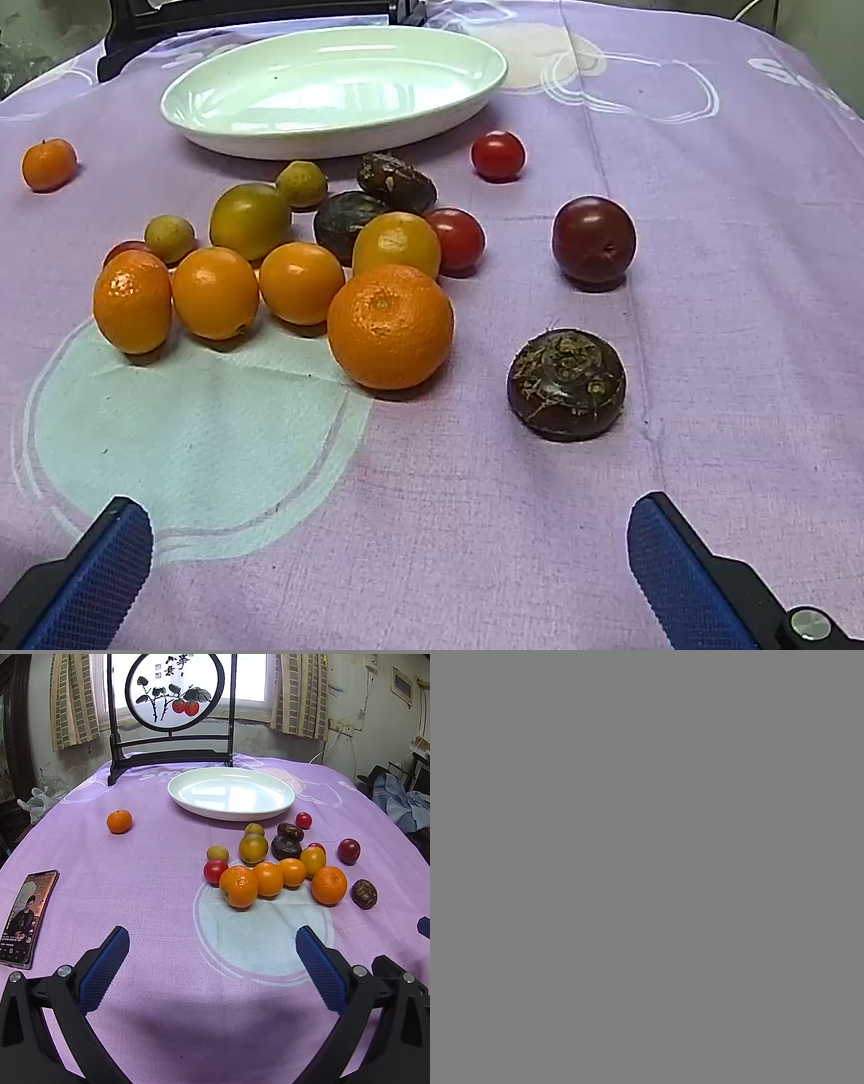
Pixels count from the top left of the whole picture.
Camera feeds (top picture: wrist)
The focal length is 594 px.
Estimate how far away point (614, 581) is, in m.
0.15
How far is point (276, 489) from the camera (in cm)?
19.0
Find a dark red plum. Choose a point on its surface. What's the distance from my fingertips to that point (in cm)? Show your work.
Where the fingertips would meet: pixel (398, 496), depth ≈ 12.9 cm
Dark red plum: pixel (594, 240), depth ≈ 24.0 cm
Forward = object depth - fingertip depth = 24.0 - 12.9 = 11.1 cm
Right of the fingertips ≈ 8.5 cm
Down from the fingertips ≈ -7.5 cm
Straight-line distance = sqrt(forward^2 + right^2 + down^2) = sqrt(11.1^2 + 8.5^2 + (-7.5)^2) = 15.9 cm
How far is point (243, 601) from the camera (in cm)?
16.1
